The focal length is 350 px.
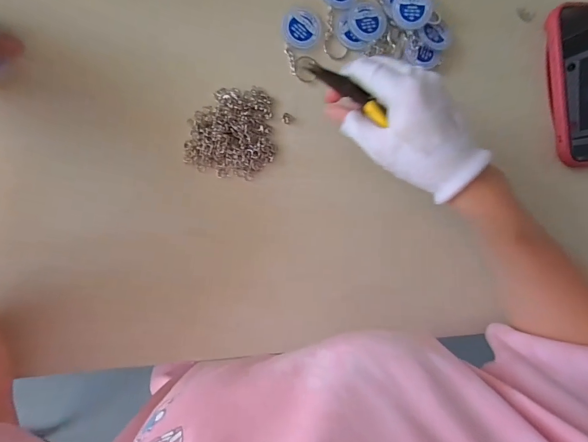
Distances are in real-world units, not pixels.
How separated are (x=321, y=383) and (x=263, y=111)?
8.89 inches

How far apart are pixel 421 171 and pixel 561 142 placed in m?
0.216

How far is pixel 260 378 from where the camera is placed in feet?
0.832

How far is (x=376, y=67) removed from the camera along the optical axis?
0.831 ft

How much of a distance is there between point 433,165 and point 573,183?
512 mm

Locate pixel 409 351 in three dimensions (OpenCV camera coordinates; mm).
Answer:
(80, 90, 246)

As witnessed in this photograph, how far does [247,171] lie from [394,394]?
20.6 cm

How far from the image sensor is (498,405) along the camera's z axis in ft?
0.676

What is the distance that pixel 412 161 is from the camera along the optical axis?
259mm

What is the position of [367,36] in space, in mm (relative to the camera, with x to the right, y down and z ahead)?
(70, -177, 327)

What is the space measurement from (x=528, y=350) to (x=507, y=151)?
52.1cm

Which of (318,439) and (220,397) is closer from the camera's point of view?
(318,439)

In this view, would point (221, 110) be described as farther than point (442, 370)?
Yes

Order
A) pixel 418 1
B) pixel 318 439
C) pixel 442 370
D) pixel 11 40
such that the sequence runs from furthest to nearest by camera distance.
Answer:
1. pixel 418 1
2. pixel 11 40
3. pixel 442 370
4. pixel 318 439

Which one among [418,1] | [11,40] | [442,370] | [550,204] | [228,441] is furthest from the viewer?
[550,204]

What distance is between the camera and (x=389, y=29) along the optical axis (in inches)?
13.11

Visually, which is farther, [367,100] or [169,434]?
[367,100]

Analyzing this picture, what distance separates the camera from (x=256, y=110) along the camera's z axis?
31.0 centimetres

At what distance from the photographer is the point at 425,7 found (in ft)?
1.069

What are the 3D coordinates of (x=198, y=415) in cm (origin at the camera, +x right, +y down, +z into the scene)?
(-6.2, 12.5, 22.8)

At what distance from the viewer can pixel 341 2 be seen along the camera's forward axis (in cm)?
32.2

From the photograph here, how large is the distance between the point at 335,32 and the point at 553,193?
54.6 cm

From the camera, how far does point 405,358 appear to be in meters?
0.237
